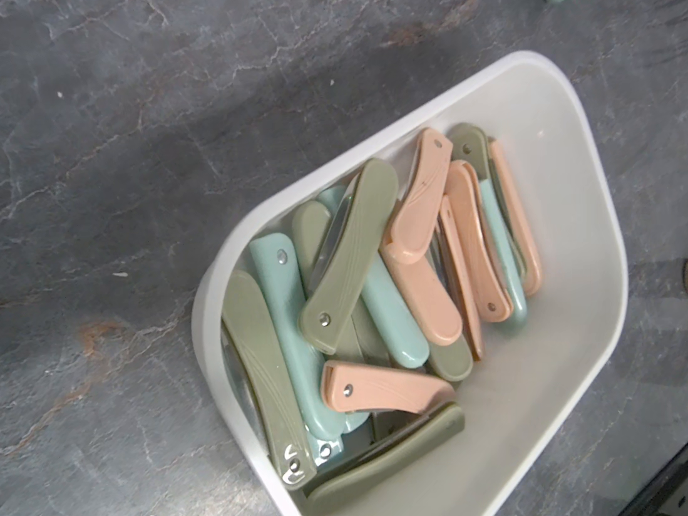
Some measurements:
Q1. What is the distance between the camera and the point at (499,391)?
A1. 25.2 centimetres

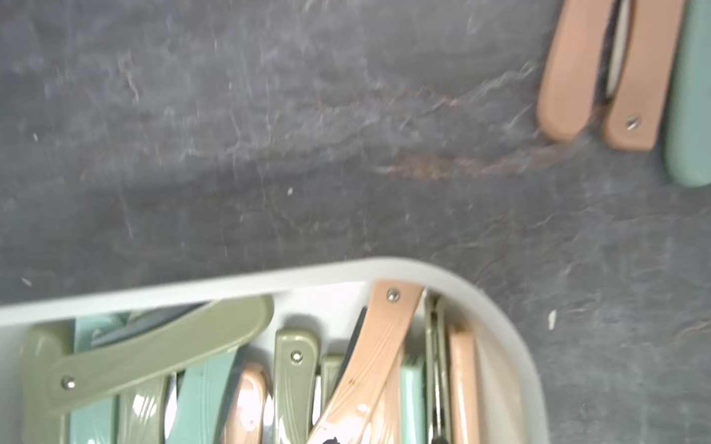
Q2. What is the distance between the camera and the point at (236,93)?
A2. 17.7 centimetres

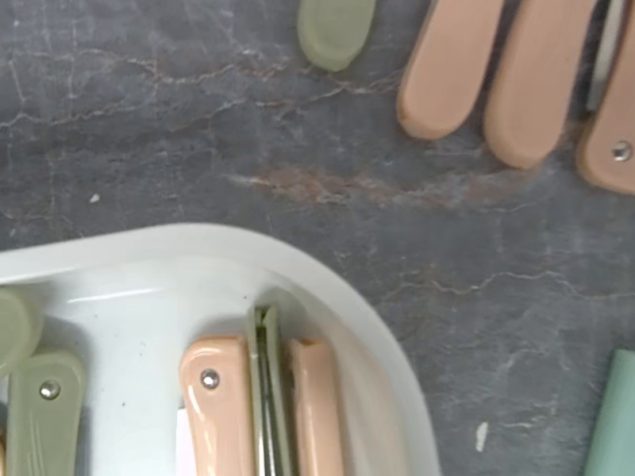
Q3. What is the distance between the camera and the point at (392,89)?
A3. 17.7 centimetres

